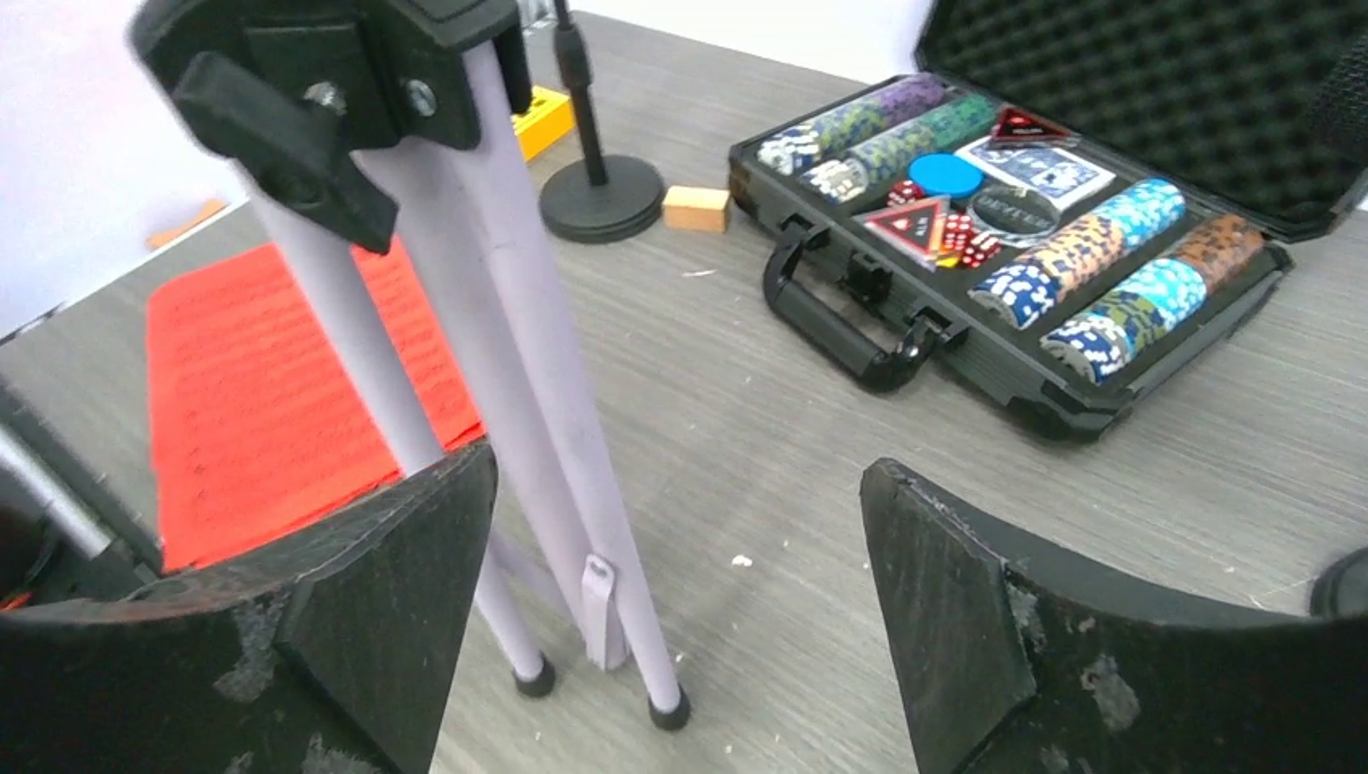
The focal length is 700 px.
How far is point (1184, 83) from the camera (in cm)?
47.6
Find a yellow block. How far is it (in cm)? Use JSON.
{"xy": [554, 112], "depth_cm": 65.9}
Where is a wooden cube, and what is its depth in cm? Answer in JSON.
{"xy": [696, 205], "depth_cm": 55.9}
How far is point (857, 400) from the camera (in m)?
0.453
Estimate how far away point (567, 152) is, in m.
0.661
